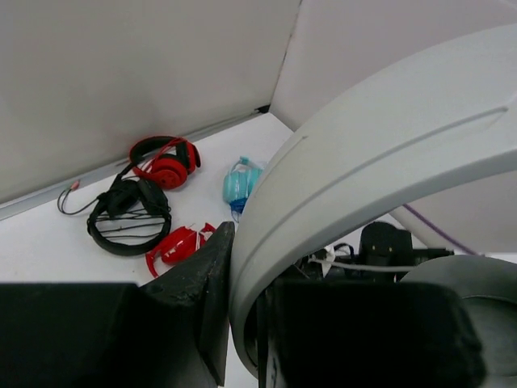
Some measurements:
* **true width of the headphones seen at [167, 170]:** 171 millimetres
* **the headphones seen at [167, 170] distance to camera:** 745 millimetres
